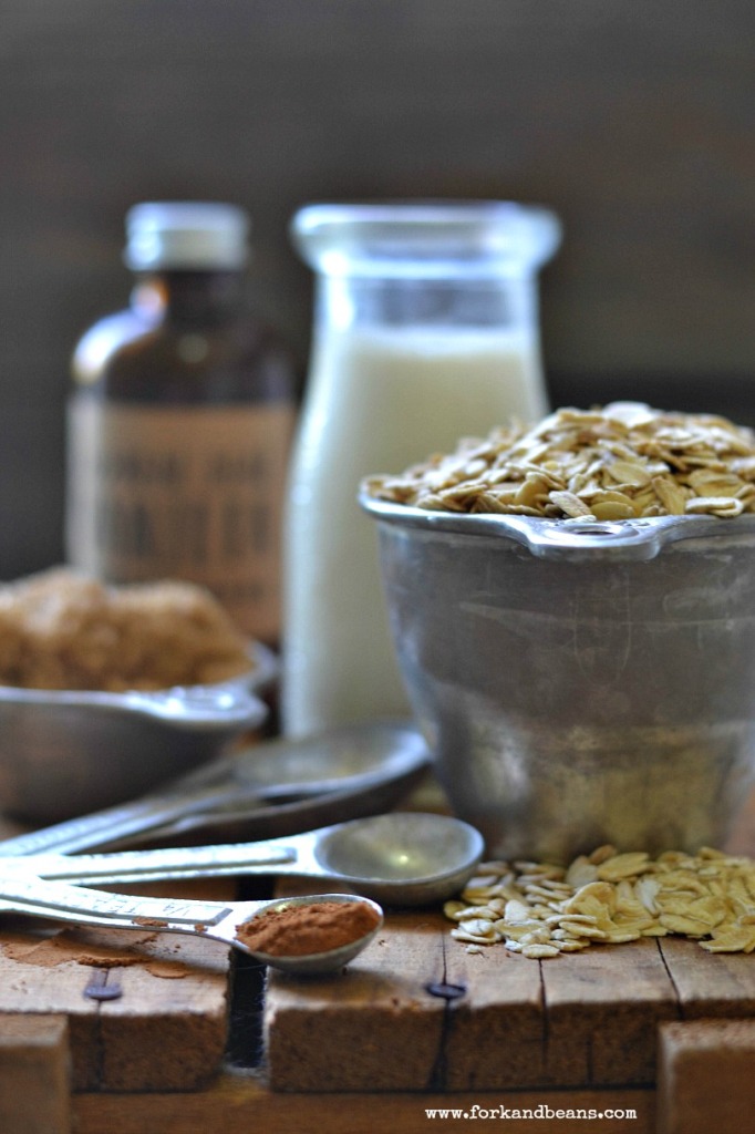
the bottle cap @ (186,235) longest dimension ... 3 centimeters
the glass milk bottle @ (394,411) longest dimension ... 12 centimeters
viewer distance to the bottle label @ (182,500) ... 49 centimeters
